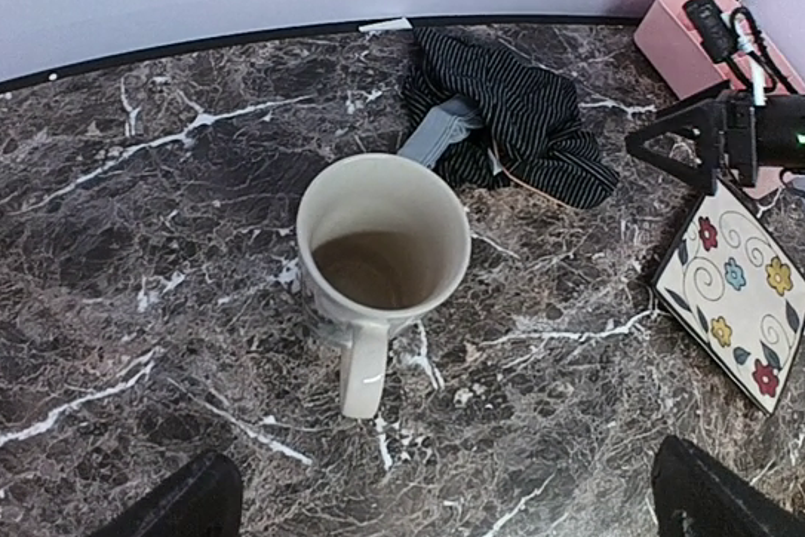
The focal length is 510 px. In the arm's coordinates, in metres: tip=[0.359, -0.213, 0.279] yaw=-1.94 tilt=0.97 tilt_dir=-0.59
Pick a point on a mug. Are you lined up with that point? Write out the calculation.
Mug: pixel (384, 239)
Going straight down, the gripper lands at: (329, 475)
Offset right in the image ≈ 0.021 m
Offset up in the image ≈ 0.154 m
Image right, in the arm's axes = (cos(yaw), sin(yaw)) = (cos(-1.94), sin(-1.94)) = (-0.361, -0.933)
Image up, in the arm's axes = (-sin(yaw), cos(yaw)) = (0.933, -0.361)
Move = offset right · image right + offset up · image up = 0.021 · (-0.361, -0.933) + 0.154 · (0.933, -0.361) = (0.136, -0.075) m
Target = tip + move = (0.359, -0.213) + (0.136, -0.075) = (0.495, -0.288) m
Distance to move = √(0.136² + (-0.075)²) = 0.155 m
Lined up (within 0.02 m)? 0.155 ≥ 0.02, so no
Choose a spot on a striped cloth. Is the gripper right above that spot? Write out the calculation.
Striped cloth: pixel (527, 104)
Going straight down, the gripper lands at: (329, 475)
Offset right in the image ≈ 0.152 m
Offset up in the image ≈ 0.322 m
Image right, in the arm's axes = (cos(yaw), sin(yaw)) = (cos(-1.94), sin(-1.94)) = (-0.361, -0.933)
Image up, in the arm's axes = (-sin(yaw), cos(yaw)) = (0.933, -0.361)
Move = offset right · image right + offset up · image up = 0.152 · (-0.361, -0.933) + 0.322 · (0.933, -0.361) = (0.246, -0.258) m
Target = tip + move = (0.359, -0.213) + (0.246, -0.258) = (0.605, -0.471) m
Distance to move = √(0.246² + (-0.258)²) = 0.356 m
Lined up (within 0.02 m)? 0.356 ≥ 0.02, so no
